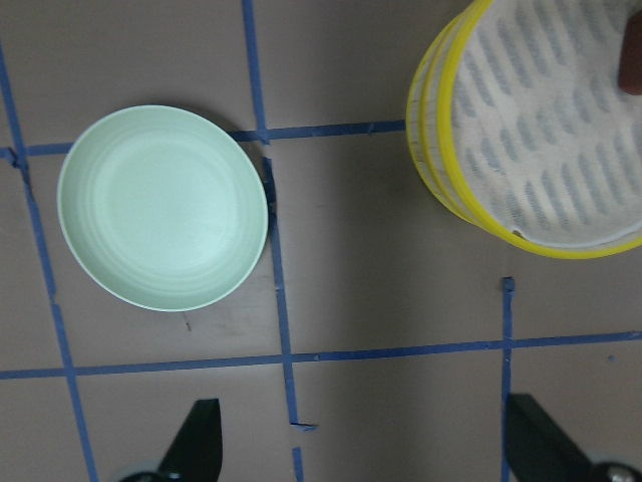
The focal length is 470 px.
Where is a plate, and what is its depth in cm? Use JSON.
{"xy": [164, 206], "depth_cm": 46.5}
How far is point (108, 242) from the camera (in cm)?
46.9
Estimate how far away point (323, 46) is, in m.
0.44
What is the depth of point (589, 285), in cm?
49.3
